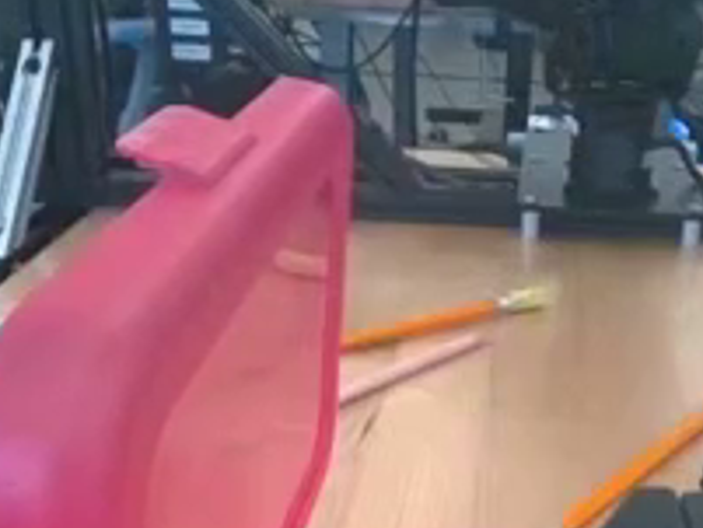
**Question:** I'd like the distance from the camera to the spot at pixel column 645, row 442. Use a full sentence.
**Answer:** The estimated depth of the spot at pixel column 645, row 442 from the camera is 19.2 in.

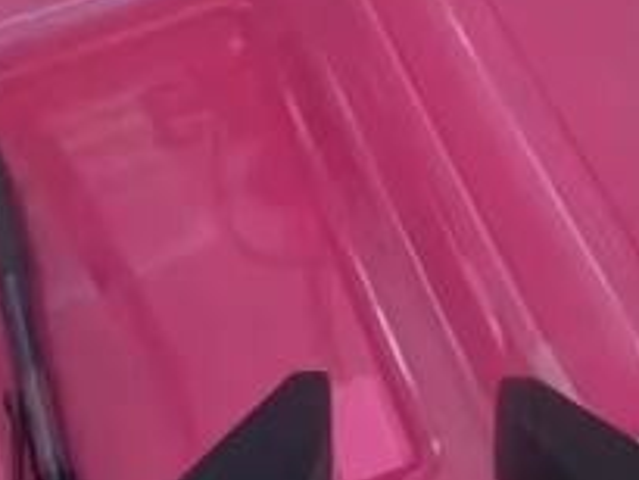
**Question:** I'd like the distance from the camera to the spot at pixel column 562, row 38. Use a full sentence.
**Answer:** The estimated depth of the spot at pixel column 562, row 38 from the camera is 8.5 in.

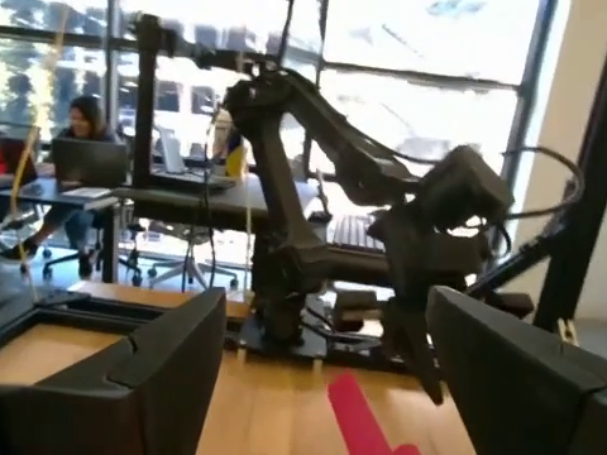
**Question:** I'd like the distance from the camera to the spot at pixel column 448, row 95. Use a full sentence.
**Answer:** The estimated depth of the spot at pixel column 448, row 95 from the camera is 125.4 in.

